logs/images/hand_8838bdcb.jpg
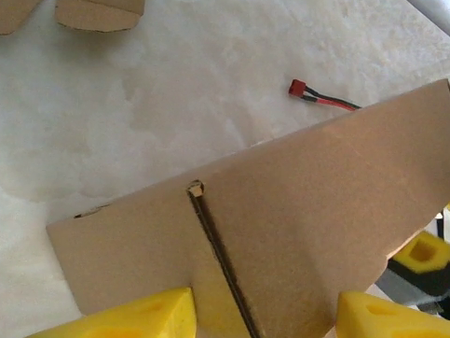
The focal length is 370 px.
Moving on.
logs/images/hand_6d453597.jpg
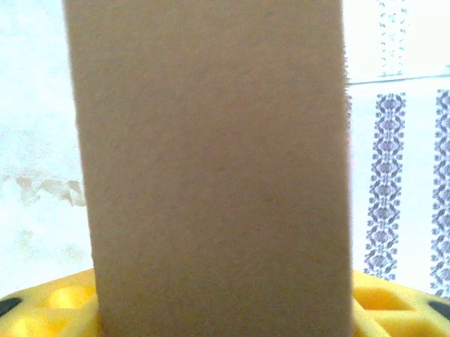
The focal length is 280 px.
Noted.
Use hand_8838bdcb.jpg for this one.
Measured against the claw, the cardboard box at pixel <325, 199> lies right.
